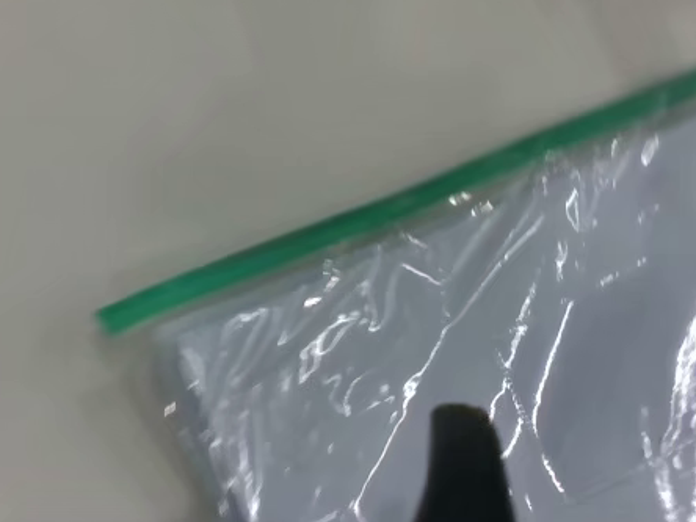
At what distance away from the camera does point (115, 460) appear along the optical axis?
313mm

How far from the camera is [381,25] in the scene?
0.357 metres

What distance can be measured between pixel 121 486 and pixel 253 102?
13.9cm

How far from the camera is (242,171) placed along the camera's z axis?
1.105 feet

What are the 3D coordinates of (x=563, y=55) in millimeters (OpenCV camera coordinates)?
(83, -80, 373)

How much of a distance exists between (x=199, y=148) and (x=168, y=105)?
1.8 cm

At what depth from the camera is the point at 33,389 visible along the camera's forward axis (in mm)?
313

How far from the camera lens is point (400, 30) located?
0.359 m

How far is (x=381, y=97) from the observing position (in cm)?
35.2

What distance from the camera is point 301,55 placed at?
1.143ft

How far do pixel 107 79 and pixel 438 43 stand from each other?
122mm

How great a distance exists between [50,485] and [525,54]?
0.230 metres

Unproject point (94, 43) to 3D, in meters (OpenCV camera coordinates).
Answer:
(-0.088, -0.076, 0.333)

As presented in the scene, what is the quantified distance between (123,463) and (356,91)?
153 mm

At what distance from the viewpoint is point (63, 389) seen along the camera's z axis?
12.39 inches

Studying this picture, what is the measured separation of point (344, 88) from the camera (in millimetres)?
350

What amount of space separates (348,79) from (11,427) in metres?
0.167

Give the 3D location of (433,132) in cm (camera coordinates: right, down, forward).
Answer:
(3.1, -4.7, 35.3)
